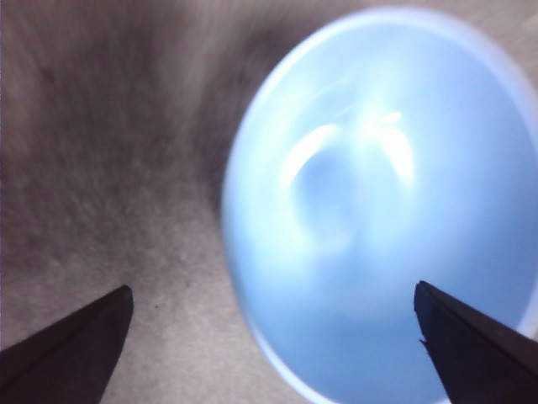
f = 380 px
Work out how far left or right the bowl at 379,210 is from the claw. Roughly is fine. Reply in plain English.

The side-to-side move that centers the gripper on the bowl at 379,210 is 5 cm right.

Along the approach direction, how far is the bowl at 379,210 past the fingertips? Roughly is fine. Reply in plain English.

The along-axis distance from the fingertips to the bowl at 379,210 works out to 7 cm.

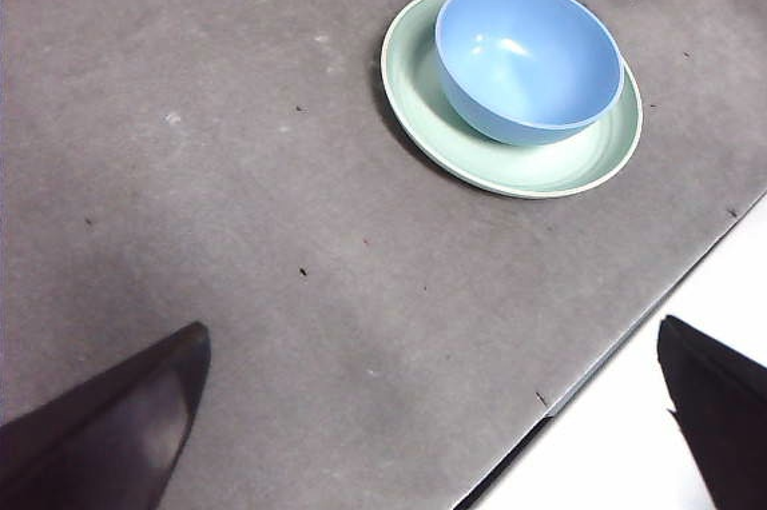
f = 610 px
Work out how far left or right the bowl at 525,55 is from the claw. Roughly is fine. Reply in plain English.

The side-to-side move that centers the gripper on the bowl at 525,55 is 7 cm right.

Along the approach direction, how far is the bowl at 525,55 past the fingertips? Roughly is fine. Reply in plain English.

The along-axis distance from the fingertips to the bowl at 525,55 works out to 38 cm.

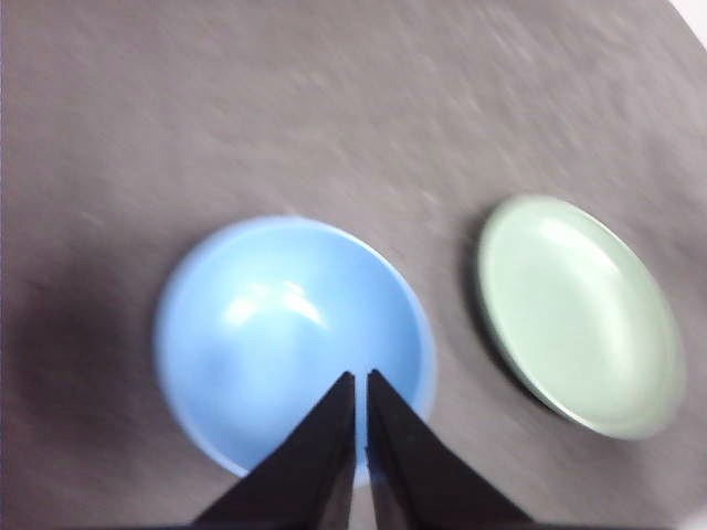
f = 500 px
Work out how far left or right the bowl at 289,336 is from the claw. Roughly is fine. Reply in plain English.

The side-to-side move that centers the gripper on the bowl at 289,336 is 4 cm left.

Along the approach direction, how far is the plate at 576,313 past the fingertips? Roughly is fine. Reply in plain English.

The along-axis distance from the fingertips to the plate at 576,313 works out to 28 cm.

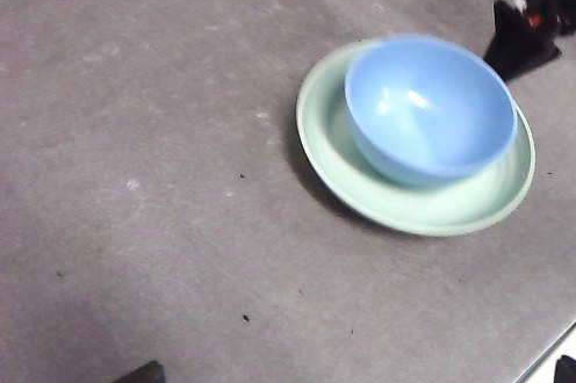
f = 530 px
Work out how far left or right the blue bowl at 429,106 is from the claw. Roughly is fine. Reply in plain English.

The side-to-side move that centers the gripper on the blue bowl at 429,106 is 6 cm right.

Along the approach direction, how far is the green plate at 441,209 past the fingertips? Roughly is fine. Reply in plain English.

The along-axis distance from the fingertips to the green plate at 441,209 works out to 32 cm.

